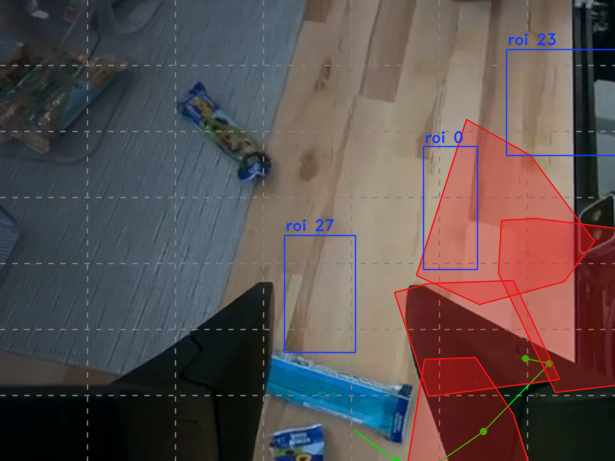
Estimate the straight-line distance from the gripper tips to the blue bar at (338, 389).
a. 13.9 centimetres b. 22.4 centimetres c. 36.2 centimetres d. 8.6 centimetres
b

